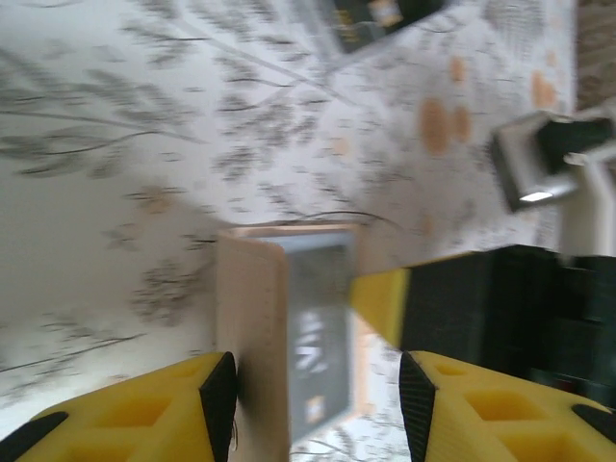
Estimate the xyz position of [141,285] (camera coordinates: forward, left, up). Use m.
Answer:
(0.130, 0.059, -0.019)

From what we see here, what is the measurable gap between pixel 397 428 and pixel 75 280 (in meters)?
0.207

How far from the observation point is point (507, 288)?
150mm

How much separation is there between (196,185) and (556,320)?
13.9cm

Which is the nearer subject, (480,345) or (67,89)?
(67,89)

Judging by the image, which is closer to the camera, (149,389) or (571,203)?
(149,389)

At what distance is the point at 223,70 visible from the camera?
148mm

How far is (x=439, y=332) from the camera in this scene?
15.4 centimetres

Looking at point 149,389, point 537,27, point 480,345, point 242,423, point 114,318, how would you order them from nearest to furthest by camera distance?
point 149,389, point 242,423, point 114,318, point 480,345, point 537,27

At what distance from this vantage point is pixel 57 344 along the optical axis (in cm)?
11.4

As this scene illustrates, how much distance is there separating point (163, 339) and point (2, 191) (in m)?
0.068

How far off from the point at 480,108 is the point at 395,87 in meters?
0.116

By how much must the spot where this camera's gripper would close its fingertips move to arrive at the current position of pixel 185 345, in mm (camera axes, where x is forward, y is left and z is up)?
(48, 49, -9)

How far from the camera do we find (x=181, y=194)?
0.455ft

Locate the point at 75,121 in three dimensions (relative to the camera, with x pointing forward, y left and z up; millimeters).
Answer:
(115, 73, 34)

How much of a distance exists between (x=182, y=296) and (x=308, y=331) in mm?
60

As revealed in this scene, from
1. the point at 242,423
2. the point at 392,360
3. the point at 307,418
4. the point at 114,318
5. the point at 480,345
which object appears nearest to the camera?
the point at 242,423

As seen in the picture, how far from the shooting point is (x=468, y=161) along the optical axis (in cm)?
28.9

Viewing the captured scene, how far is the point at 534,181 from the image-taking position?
6.38 inches

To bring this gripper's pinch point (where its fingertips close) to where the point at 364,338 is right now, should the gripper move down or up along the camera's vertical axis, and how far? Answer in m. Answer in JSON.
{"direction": "down", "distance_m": 0.026}

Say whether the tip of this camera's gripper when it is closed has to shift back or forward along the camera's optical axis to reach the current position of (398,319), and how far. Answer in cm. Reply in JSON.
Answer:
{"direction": "forward", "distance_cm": 6.8}

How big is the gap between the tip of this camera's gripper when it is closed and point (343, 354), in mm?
100

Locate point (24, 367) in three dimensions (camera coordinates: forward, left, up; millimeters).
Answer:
(109, 84, -40)

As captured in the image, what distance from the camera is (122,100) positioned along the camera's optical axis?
4.88 inches

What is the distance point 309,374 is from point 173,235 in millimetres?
88

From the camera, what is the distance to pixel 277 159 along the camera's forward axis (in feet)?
0.550

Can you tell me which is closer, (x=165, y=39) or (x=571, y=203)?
(x=165, y=39)
